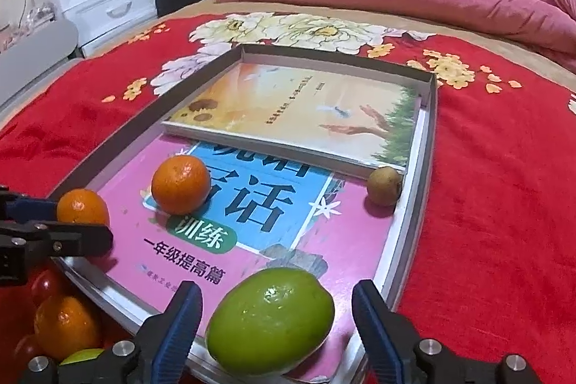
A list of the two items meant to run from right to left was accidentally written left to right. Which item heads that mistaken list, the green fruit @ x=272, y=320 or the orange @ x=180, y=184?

the orange

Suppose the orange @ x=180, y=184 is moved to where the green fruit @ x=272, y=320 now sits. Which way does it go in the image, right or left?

right

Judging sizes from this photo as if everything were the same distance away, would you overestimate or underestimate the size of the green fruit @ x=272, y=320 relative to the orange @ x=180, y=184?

overestimate

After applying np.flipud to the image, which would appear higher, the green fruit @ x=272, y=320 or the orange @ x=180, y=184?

the green fruit

